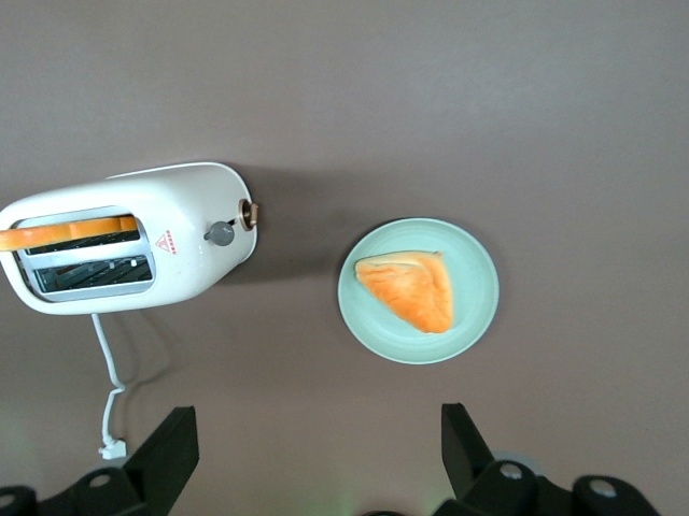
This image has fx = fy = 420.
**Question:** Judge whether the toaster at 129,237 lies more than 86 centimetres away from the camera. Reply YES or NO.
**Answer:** NO

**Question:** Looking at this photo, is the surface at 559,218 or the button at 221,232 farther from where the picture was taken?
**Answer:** the surface at 559,218

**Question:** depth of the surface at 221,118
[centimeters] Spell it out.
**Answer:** fifty-two centimetres

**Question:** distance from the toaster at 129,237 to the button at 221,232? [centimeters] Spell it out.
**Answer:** ten centimetres

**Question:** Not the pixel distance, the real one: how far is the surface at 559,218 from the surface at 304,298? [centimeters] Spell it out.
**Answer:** thirty-four centimetres

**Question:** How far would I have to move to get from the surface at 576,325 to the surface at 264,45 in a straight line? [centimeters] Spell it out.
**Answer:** fifty-three centimetres

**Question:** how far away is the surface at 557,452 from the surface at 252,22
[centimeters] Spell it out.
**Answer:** seventy-one centimetres

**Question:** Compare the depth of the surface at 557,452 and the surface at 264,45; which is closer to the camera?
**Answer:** the surface at 264,45

